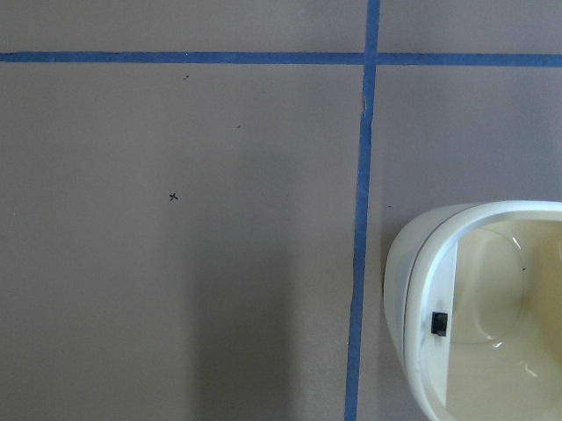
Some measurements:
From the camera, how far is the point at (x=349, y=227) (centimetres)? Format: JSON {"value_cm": 34.9}
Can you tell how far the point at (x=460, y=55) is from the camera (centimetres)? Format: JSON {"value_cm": 33.7}
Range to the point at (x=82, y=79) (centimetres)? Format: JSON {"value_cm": 37.3}
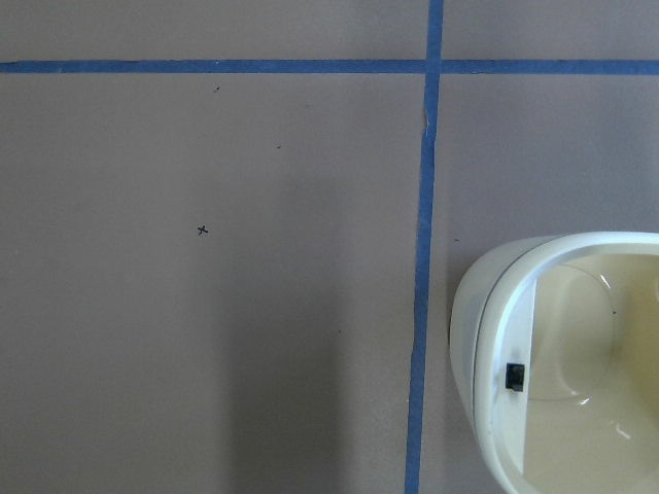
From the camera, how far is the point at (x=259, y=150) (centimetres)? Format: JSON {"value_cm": 35.9}
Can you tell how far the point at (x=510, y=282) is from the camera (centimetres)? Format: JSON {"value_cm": 20.8}
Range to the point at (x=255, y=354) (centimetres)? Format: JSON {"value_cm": 36.2}
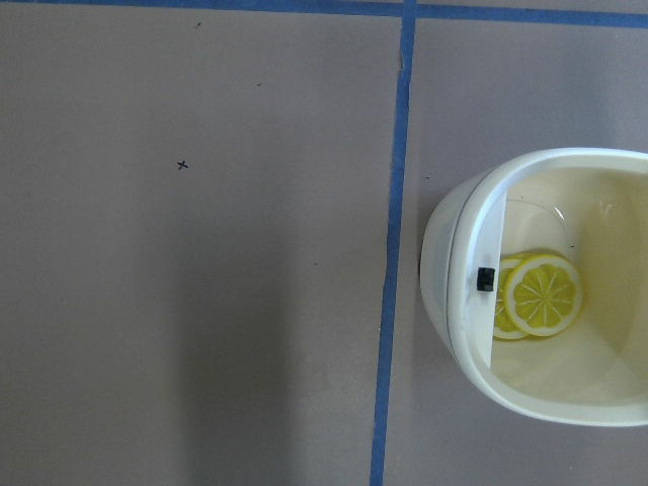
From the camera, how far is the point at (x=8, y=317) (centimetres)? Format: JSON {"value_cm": 37.8}
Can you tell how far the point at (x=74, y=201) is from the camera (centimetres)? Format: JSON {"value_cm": 37.1}
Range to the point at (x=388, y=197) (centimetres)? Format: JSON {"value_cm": 36.1}
